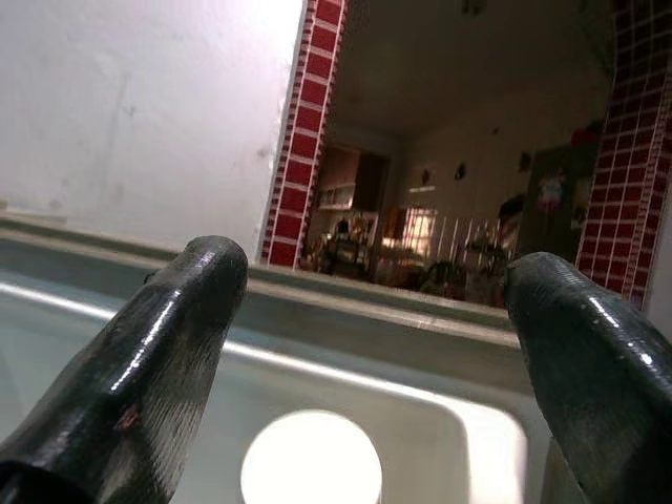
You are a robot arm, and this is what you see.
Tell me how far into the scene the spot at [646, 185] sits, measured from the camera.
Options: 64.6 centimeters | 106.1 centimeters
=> 106.1 centimeters
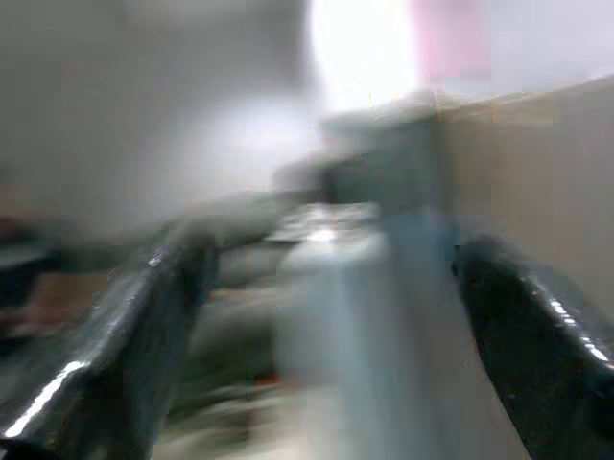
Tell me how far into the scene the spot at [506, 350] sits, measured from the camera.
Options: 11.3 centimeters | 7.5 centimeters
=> 7.5 centimeters
